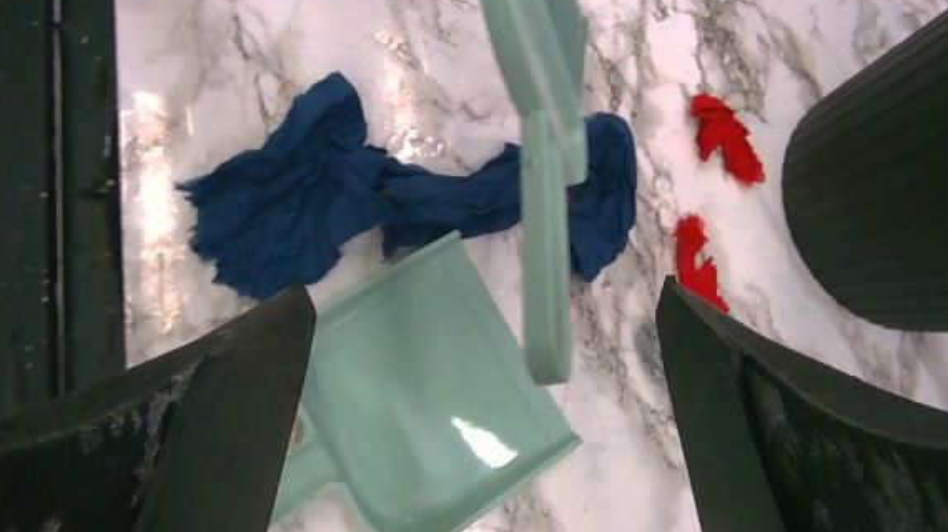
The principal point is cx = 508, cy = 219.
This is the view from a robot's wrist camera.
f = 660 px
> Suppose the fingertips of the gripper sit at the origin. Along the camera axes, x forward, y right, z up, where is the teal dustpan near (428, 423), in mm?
(216, -39, -94)
